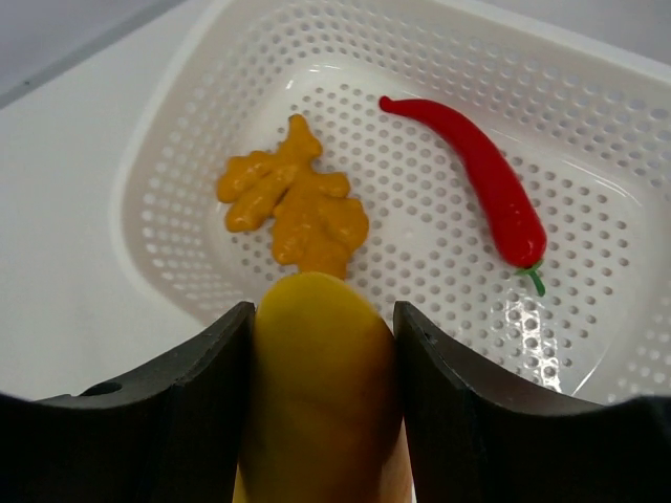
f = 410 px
### How far away does the orange lumpy chunk at (299, 204) sit from the point where this was shot (metres)? Digits only.
0.294

### How far away does the red chili pepper at (482, 178) sit from the point where this was shot (metres)? Digits only.
0.267

### How far away does the white basket at (157, 168) sit from the point where this was shot (metres)? Digits only.
0.281

### How far away does the spot at (468, 442) sit from the point where this was shot (metres)? Digits only.
0.070

### How far away does the spot at (428, 123) sit from the point where this was shot (metres)? Digits only.
0.294

### How far away does the spot at (656, 383) sit from the point where this was shot (metres)? Digits only.
0.219

### For my depth test, please say which of the spot at (300, 158) and the spot at (332, 364) is the farther object.
spot at (300, 158)

